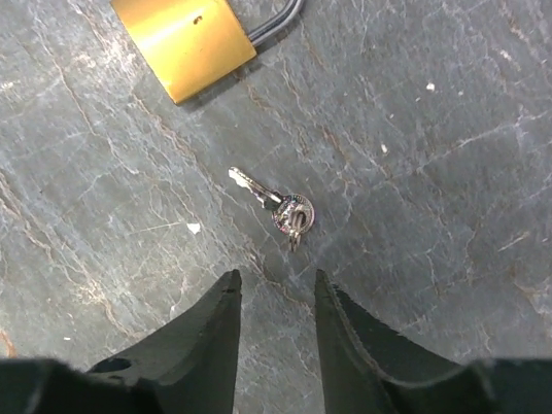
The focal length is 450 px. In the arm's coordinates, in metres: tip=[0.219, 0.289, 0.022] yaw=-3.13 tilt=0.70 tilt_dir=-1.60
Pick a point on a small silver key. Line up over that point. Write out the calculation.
Small silver key: at (291, 208)
Going straight down, the gripper lands at: (277, 266)
Offset right in the picture ≈ 0.005 m
Offset up in the picture ≈ 0.022 m
Picture right, in the arm's axes = (cos(yaw), sin(yaw)) = (cos(-3.13), sin(-3.13)) = (-1.000, -0.012)
Picture up, in the arm's axes = (-sin(yaw), cos(yaw)) = (0.012, -1.000)
Move = offset right · picture right + offset up · picture up = 0.005 · (-1.000, -0.012) + 0.022 · (0.012, -1.000) = (-0.005, -0.022) m
New position = tip + move = (0.219, 0.289) + (-0.005, -0.022) = (0.214, 0.267) m
Distance to move = √((-0.005)² + (-0.022)²) = 0.023 m
Lined up before moving (within 0.02 m)? 0.023 ≥ 0.02, so no
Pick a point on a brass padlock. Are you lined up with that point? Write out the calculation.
Brass padlock: at (195, 43)
Going straight down, the gripper lands at: (277, 266)
Offset right in the picture ≈ -0.025 m
Offset up in the picture ≈ 0.075 m
Picture right, in the arm's axes = (cos(yaw), sin(yaw)) = (cos(-3.13), sin(-3.13)) = (-1.000, -0.012)
Picture up, in the arm's axes = (-sin(yaw), cos(yaw)) = (0.012, -1.000)
Move = offset right · picture right + offset up · picture up = -0.025 · (-1.000, -0.012) + 0.075 · (0.012, -1.000) = (0.026, -0.075) m
New position = tip + move = (0.219, 0.289) + (0.026, -0.075) = (0.245, 0.214) m
Distance to move = √(0.026² + (-0.075)²) = 0.079 m
Lined up (within 0.02 m)? 0.079 ≥ 0.02, so no
